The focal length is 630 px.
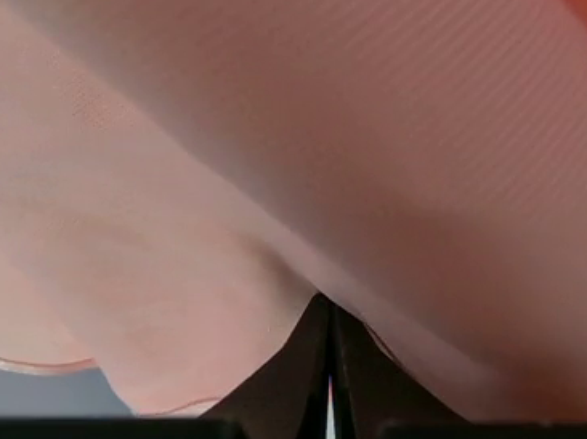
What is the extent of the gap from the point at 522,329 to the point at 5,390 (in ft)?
0.849

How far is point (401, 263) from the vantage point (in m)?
0.100

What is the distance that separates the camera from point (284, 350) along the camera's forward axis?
106 mm

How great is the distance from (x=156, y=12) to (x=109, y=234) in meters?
0.090

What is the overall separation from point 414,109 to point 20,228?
0.407ft

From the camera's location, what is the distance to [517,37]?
0.081m

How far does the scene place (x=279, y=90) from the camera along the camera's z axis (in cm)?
8.6

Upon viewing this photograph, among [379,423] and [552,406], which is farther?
[552,406]

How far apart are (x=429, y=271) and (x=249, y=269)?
2.53 inches

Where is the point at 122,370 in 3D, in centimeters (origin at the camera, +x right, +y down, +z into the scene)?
(-5.7, 5.1, 21.3)

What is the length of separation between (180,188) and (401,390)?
6.9 centimetres

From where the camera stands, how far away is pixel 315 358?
10.2 cm

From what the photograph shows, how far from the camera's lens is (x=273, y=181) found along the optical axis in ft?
0.314

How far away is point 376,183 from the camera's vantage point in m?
0.091

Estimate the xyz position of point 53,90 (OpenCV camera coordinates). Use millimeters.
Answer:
(-46, -25, 126)

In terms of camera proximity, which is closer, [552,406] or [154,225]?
[552,406]

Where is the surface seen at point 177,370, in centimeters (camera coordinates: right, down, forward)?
(-3.7, 4.9, 20.4)

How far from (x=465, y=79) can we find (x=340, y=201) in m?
0.026

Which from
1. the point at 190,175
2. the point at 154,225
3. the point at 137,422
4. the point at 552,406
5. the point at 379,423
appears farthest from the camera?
the point at 154,225

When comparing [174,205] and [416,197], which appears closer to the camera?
[416,197]

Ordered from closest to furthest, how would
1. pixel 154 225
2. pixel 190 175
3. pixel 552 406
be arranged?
pixel 552 406, pixel 190 175, pixel 154 225

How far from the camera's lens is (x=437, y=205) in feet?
0.297

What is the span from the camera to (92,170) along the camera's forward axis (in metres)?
0.143
